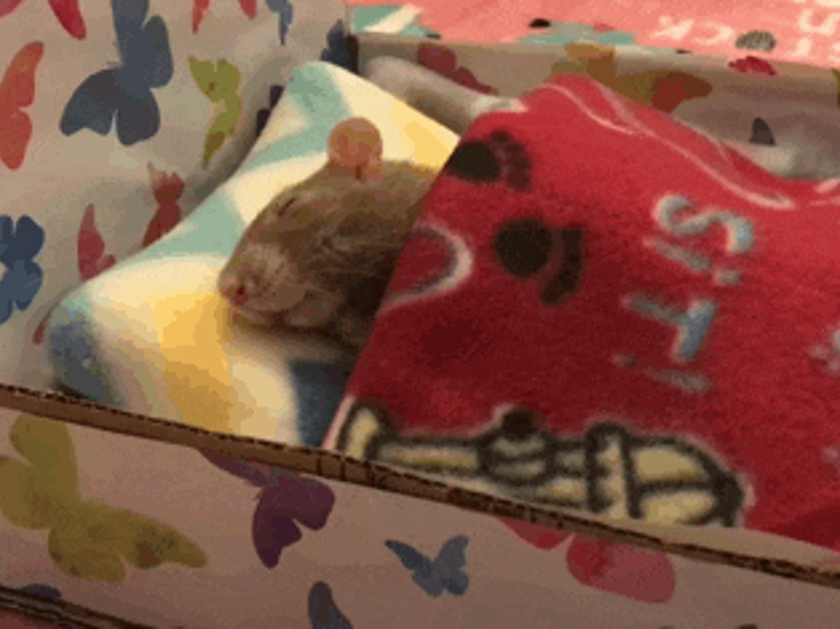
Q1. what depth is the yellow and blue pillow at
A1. Roughly 42.8 cm

